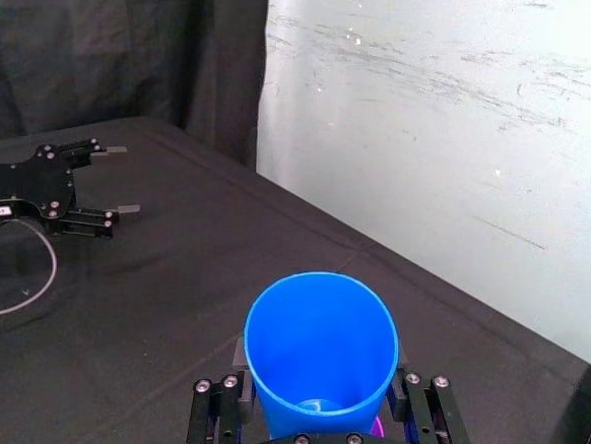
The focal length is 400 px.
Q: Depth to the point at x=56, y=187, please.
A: Roughly 33.9 cm.
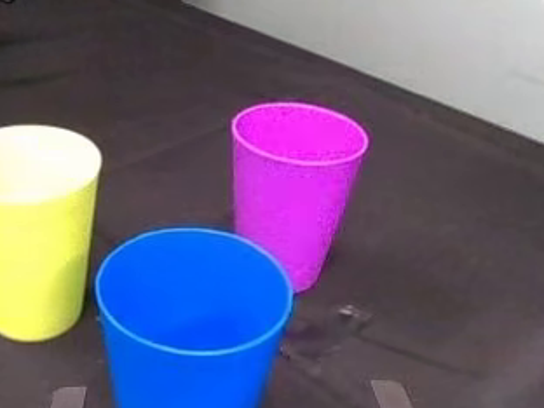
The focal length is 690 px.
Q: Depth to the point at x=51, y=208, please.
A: Roughly 25.4 cm.
